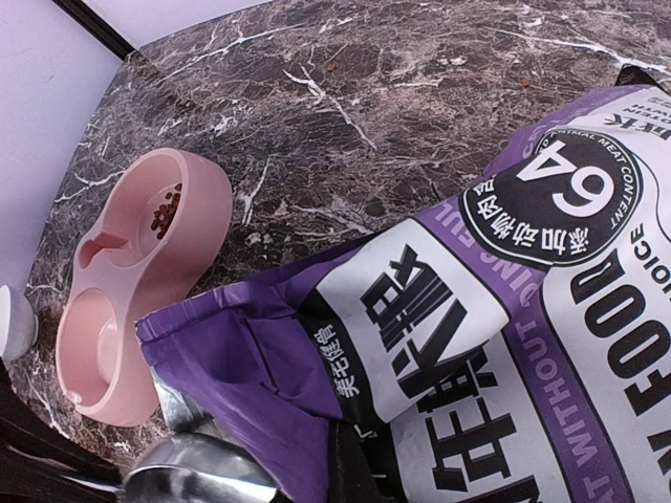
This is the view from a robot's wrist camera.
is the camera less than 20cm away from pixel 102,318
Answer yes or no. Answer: no
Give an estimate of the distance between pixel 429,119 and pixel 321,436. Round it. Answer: 28cm
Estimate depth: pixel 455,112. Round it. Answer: 28cm
